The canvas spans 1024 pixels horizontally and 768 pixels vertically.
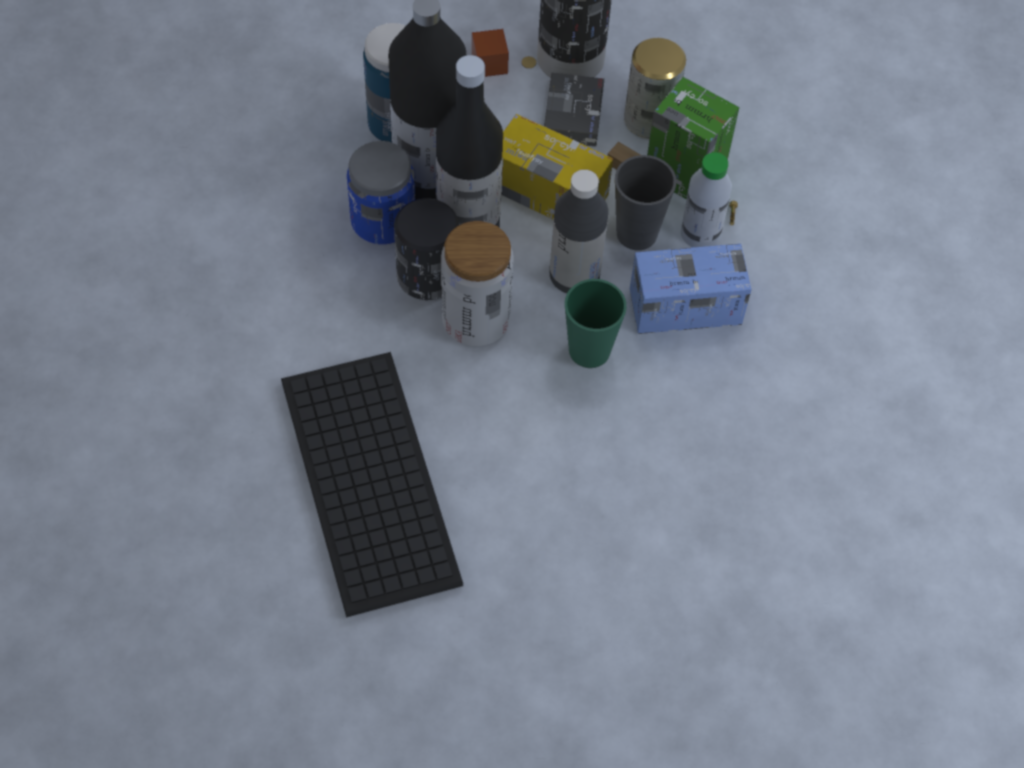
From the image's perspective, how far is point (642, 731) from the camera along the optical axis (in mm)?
1800

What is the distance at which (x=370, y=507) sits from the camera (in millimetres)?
1900

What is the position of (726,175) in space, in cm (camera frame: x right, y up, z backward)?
(24.9, 24.2, -201.2)

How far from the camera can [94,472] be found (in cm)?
193.0

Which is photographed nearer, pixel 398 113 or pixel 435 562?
pixel 435 562

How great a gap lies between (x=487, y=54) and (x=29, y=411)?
720 mm

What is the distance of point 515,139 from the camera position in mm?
2085

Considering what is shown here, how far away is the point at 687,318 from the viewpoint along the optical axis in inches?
79.66

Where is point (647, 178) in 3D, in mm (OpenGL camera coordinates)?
(161, 244, -2064)

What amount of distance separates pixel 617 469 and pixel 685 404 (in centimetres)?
11.7

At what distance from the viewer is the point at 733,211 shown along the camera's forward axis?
2.125 meters

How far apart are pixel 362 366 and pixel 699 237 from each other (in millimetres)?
436

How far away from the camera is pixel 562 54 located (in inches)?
85.86

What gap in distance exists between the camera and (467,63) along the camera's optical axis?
185.0 centimetres

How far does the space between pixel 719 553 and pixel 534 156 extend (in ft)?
1.731

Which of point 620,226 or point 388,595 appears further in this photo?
point 620,226
